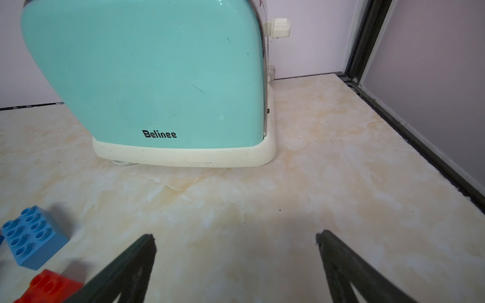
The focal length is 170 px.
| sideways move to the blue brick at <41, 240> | Left by 20 cm. |
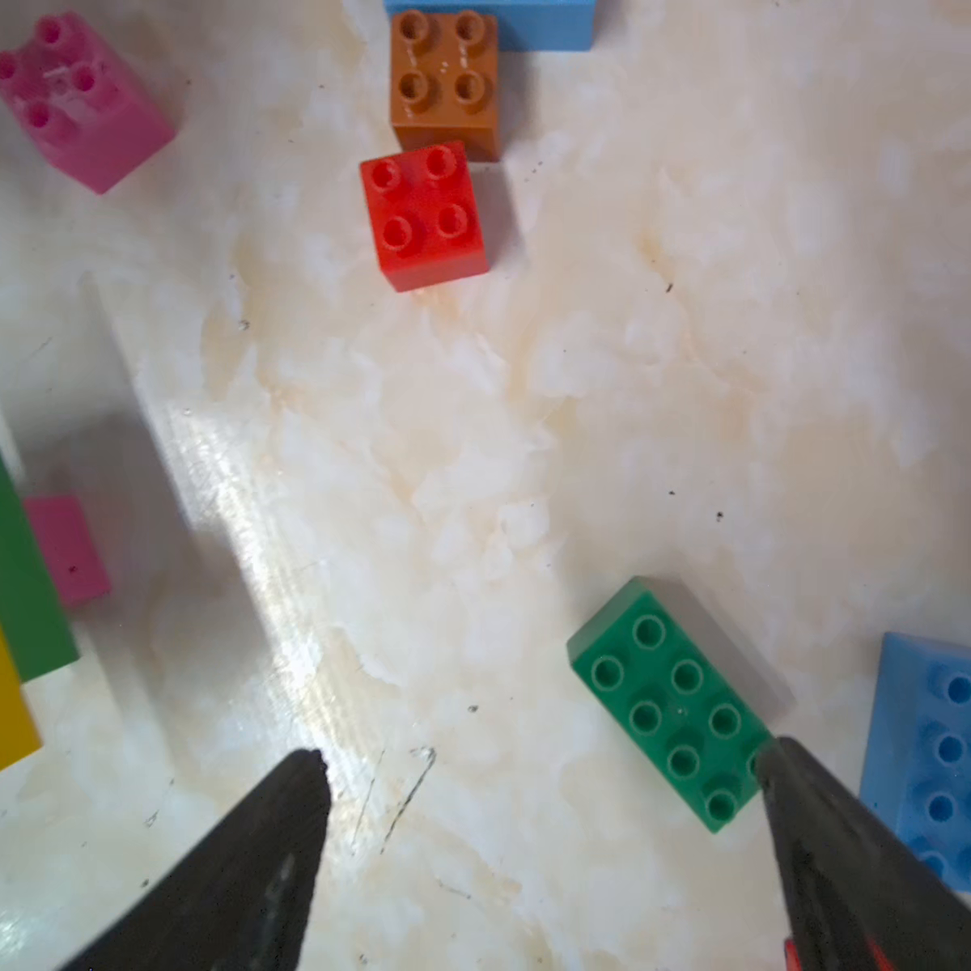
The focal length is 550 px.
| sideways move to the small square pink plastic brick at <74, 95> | Left by 14 cm. |
